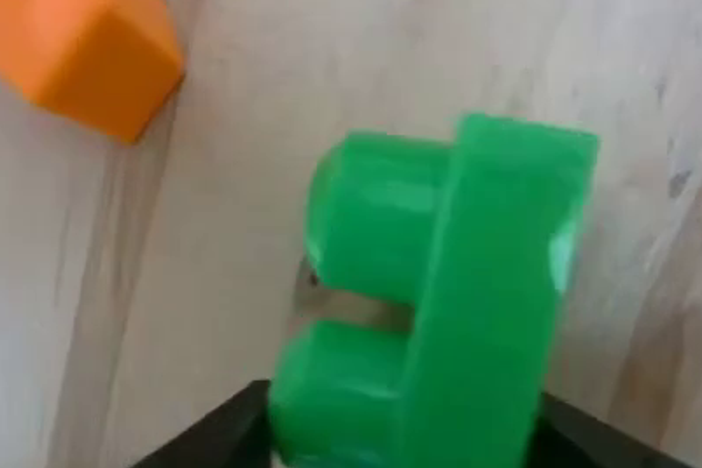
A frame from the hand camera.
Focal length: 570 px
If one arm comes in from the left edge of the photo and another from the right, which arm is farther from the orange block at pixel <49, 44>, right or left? Right
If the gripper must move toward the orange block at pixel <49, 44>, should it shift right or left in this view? Left
